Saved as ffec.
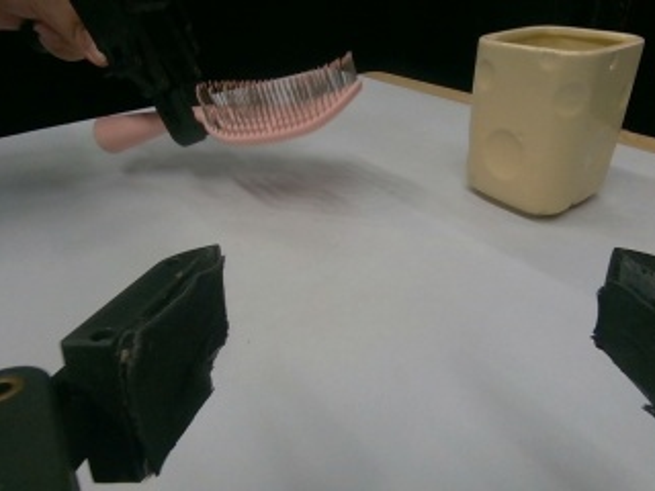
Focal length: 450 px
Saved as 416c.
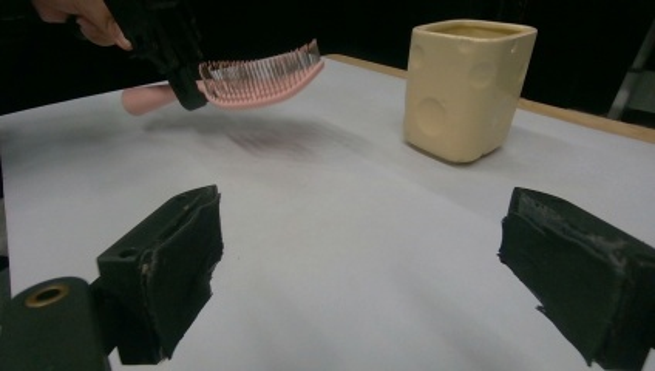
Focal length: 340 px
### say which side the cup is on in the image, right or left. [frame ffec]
right

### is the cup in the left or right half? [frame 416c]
right

